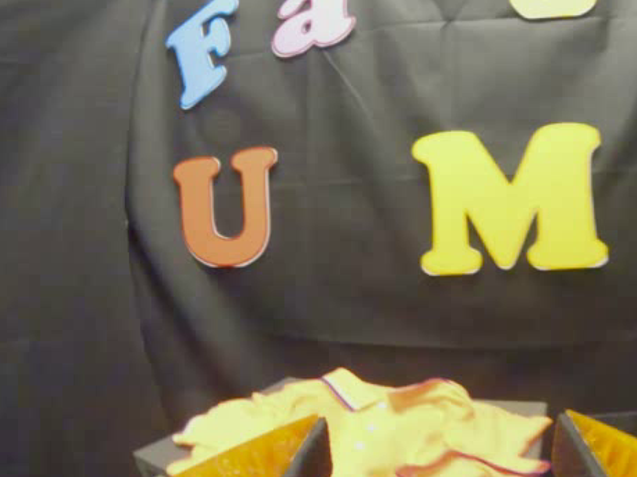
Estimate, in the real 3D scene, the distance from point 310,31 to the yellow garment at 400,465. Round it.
about 100 cm
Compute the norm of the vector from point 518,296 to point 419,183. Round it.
about 32 cm
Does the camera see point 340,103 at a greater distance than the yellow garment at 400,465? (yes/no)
yes
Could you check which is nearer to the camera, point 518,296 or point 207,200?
point 518,296
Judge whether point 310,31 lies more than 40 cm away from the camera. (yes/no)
yes
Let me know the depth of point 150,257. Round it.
about 113 cm
